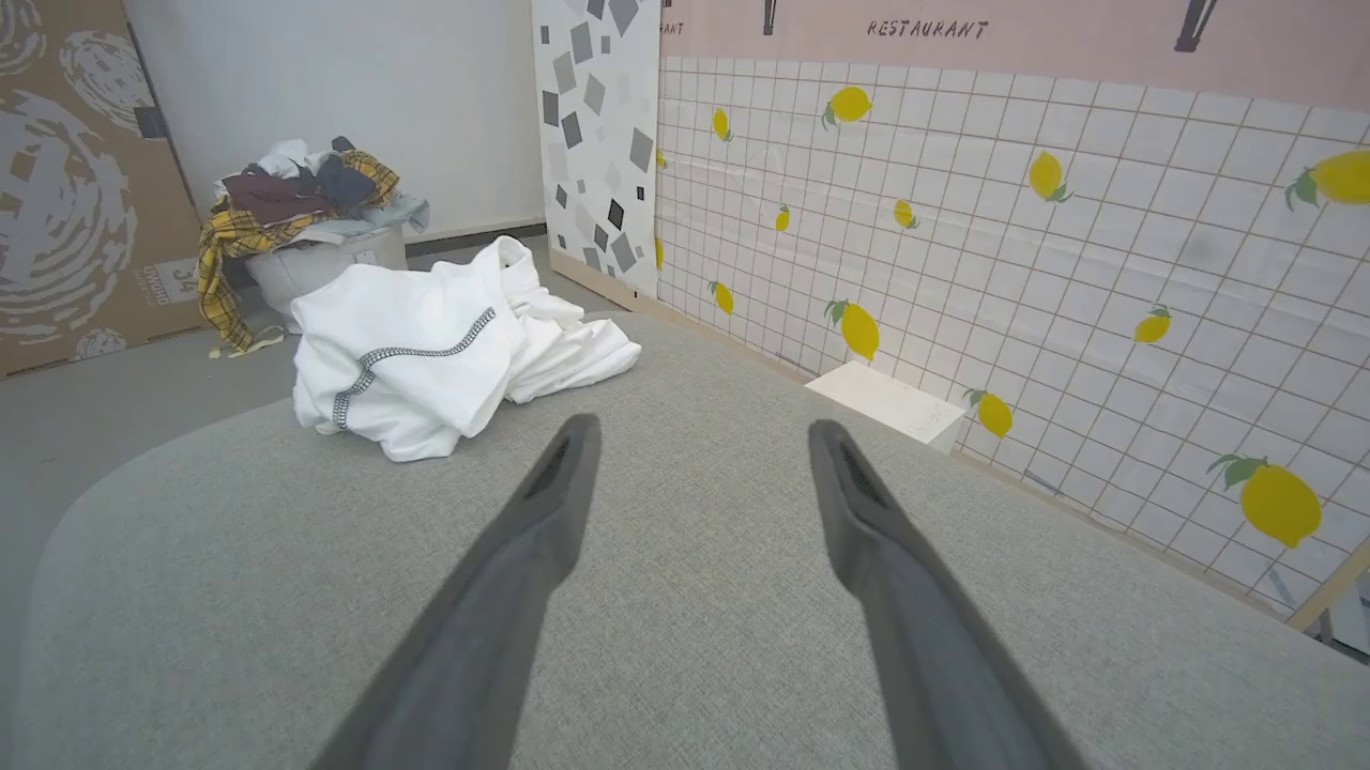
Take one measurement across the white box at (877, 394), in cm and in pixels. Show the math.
True span ≈ 22.9 cm
Edges: (830, 372), (956, 431)
Span in the image = √((956 - 830)² + (431 - 372)²) = 139 px
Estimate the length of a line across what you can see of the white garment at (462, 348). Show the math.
True span ≈ 22.6 cm
Edges: (297, 380), (607, 320)
Span in the image = √((607 - 297)² + (380 - 320)²) = 316 px
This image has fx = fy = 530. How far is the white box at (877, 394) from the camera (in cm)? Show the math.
Distance = focal length × true span / span in the image = 530 × 22.9 / 139 = 87.3 cm
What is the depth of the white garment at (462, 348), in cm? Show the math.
Distance = focal length × true span / span in the image = 530 × 22.6 / 316 = 37.9 cm
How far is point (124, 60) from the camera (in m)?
1.026
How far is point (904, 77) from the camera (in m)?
0.781
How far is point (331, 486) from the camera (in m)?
0.339
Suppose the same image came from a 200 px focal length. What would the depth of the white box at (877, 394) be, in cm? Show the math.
Distance = focal length × true span / span in the image = 200 × 22.9 / 139 = 32.9 cm
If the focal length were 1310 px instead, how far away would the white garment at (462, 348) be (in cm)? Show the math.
Distance = focal length × true span / span in the image = 1310 × 22.6 / 316 = 93.7 cm
